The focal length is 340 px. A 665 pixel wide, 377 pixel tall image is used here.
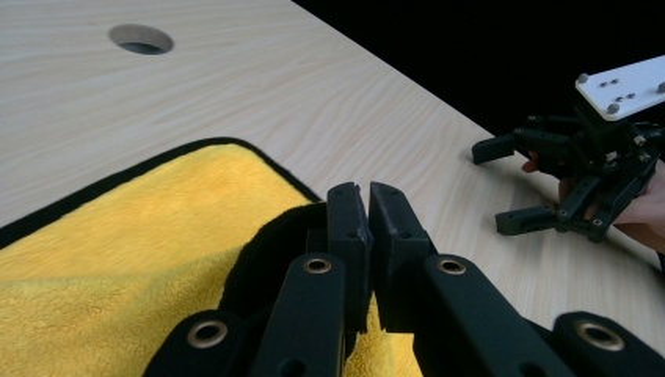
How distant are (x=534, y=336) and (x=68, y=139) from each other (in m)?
0.250

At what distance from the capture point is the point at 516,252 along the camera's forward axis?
0.285 m

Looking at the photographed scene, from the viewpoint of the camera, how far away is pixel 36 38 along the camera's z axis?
0.252 metres

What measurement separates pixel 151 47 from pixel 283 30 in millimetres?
153

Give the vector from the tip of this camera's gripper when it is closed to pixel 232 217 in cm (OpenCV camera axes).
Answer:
(-7.0, 1.0, 9.4)

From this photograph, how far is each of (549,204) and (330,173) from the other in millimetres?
250

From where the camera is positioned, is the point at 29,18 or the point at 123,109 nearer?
the point at 123,109

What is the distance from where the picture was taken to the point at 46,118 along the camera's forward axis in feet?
0.684

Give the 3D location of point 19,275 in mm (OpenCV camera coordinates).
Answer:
(-138, 38, 149)

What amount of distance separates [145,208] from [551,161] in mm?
354

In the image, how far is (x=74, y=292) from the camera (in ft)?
0.481

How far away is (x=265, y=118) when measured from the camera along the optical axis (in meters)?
0.284

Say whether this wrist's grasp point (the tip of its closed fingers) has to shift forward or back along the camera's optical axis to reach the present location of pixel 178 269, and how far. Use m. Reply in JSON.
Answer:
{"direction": "forward", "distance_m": 0.057}

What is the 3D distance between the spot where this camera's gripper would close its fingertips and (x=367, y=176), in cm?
17.0

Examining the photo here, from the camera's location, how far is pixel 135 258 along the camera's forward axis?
0.555ft

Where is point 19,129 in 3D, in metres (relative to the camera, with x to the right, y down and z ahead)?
(-0.182, -0.034, 0.197)

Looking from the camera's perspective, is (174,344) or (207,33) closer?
(174,344)

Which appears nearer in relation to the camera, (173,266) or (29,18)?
(173,266)

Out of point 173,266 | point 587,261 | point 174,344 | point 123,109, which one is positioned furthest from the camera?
point 587,261

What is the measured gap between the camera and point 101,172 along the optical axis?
198 mm

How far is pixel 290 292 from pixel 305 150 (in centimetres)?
21.7

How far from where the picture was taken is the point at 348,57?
1.391 feet

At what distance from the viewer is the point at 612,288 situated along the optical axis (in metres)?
0.299

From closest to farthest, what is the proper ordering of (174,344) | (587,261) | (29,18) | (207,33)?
(174,344) < (29,18) < (587,261) < (207,33)

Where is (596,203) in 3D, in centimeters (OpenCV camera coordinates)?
(20.9, 1.2, 26.7)

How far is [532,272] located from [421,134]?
0.166 meters

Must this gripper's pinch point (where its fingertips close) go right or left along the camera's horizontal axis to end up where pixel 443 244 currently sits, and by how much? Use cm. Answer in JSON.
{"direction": "right", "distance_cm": 7.5}
